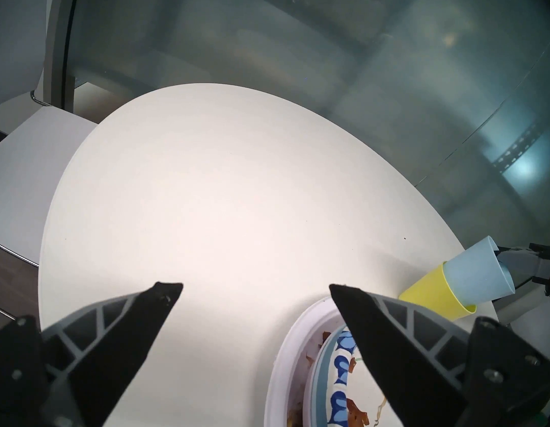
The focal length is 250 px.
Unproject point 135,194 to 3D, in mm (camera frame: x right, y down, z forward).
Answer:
(-141, -20, 236)

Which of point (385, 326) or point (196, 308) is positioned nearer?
point (385, 326)

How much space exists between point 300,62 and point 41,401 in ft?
2.767

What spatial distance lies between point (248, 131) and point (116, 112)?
0.705 ft

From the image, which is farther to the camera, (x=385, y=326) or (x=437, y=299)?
(x=437, y=299)

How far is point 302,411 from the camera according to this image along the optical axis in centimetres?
18.0

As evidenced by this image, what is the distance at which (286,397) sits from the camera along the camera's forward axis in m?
0.172

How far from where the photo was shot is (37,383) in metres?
0.037

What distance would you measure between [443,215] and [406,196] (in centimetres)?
57.0

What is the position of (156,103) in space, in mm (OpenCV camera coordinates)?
(-176, -167, 350)

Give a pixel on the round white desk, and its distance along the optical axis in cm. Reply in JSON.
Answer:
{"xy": [214, 198], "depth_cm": 29.0}

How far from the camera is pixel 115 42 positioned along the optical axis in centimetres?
66.7

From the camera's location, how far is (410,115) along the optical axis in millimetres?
788

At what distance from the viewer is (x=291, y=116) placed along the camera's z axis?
585mm

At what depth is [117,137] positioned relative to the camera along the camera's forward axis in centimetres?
27.0

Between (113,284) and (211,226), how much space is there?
11.3 centimetres

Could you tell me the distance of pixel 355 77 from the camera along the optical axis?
0.729 meters

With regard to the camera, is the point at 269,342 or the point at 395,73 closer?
the point at 269,342
